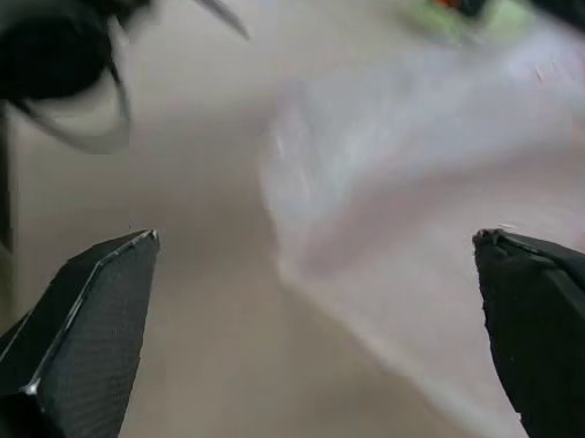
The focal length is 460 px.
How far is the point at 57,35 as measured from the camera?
21.5 centimetres

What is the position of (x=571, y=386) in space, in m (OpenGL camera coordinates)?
(0.041, -0.025, -0.068)

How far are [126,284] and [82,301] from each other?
0.055ft

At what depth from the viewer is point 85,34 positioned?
8.63 inches

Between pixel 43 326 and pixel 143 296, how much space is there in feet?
0.10

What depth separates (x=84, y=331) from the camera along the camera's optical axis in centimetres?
6.4

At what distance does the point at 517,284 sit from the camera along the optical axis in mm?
83

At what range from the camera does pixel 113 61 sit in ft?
0.79

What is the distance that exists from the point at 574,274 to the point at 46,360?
79 millimetres

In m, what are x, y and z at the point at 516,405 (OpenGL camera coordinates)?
(0.040, -0.033, -0.083)

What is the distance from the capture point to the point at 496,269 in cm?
9.2

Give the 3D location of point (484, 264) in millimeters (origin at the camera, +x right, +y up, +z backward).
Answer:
(40, -10, -98)

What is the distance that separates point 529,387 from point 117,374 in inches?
2.75

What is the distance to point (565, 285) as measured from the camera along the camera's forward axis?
7.2 centimetres

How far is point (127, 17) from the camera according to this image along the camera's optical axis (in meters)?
0.24

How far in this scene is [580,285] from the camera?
0.236 feet
